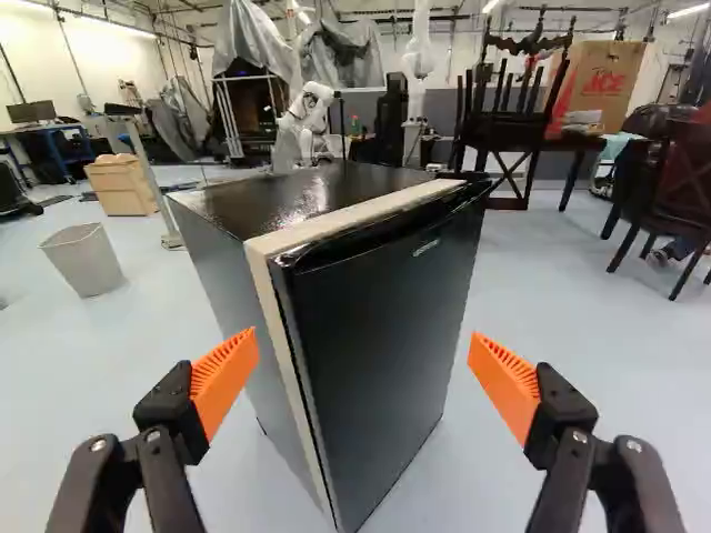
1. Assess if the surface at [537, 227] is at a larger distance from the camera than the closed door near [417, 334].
Yes.
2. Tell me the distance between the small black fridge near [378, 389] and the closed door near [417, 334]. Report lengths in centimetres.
12.6 centimetres.
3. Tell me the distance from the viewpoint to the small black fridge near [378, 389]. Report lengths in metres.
0.481 metres.
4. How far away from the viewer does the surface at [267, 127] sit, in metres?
5.388 metres.
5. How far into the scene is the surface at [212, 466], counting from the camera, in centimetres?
84.2 centimetres.
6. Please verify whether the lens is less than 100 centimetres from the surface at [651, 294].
No.
